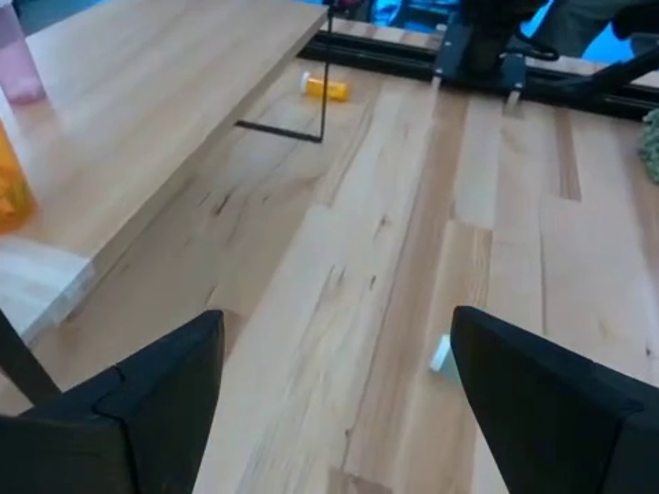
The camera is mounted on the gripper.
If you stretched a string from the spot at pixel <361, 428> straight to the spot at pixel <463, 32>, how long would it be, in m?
Just about 0.651 meters.
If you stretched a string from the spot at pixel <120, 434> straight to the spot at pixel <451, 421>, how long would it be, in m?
Just about 0.283 meters.
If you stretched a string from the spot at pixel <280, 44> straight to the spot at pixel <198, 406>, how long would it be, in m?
Just about 0.331 meters.
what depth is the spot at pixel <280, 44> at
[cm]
That's 35.3 centimeters.
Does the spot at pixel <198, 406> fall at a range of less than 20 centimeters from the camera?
yep
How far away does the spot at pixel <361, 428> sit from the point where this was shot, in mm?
Roughly 290 millimeters.
